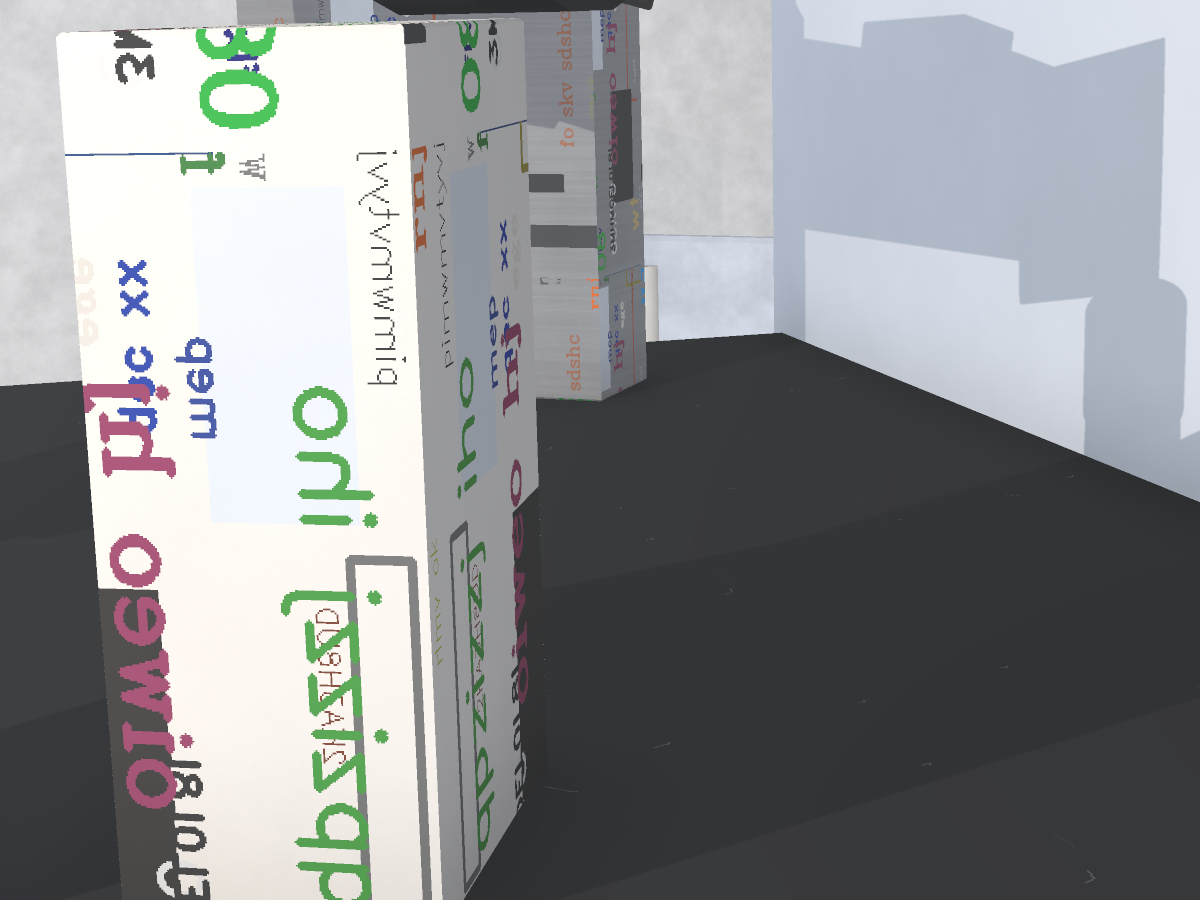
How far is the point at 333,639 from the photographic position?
15.32 inches

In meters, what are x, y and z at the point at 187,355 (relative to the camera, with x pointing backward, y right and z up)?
(-0.383, -0.075, 0.017)

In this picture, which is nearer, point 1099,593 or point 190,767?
point 190,767

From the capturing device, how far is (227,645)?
39.4 centimetres

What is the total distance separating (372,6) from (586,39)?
102mm

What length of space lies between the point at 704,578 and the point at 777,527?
66 mm

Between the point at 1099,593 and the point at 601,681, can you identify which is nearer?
the point at 601,681

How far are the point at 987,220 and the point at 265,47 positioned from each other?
1.756 feet

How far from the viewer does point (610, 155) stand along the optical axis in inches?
36.19

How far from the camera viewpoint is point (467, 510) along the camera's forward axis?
410 millimetres

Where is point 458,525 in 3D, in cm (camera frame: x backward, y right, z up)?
(-40.3, -2.7, -1.4)

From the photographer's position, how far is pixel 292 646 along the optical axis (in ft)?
1.283

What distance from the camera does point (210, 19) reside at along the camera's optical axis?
3.609 meters

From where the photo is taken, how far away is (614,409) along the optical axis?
907 millimetres

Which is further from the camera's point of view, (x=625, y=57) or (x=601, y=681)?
(x=625, y=57)

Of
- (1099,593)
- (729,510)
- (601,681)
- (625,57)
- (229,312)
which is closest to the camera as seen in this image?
(229,312)

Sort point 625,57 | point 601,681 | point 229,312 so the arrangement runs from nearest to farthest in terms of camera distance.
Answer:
point 229,312
point 601,681
point 625,57

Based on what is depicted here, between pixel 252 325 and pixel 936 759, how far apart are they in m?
0.196

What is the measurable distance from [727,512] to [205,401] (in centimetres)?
35.6

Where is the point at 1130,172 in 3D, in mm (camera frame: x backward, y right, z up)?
(-744, 186, 97)

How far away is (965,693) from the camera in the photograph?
20.76 inches

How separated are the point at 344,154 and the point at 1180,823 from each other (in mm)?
222

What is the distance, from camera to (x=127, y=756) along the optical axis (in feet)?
1.320
